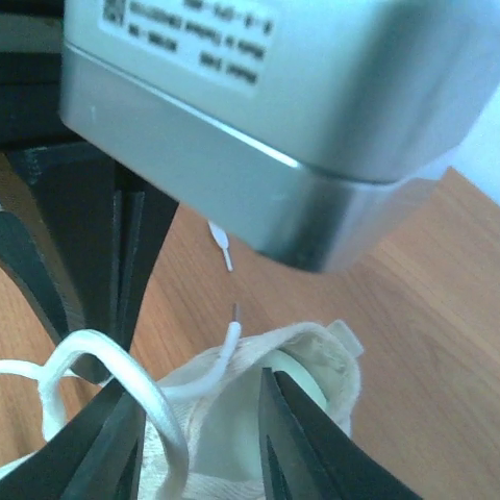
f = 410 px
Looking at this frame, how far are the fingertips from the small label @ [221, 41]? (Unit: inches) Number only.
3

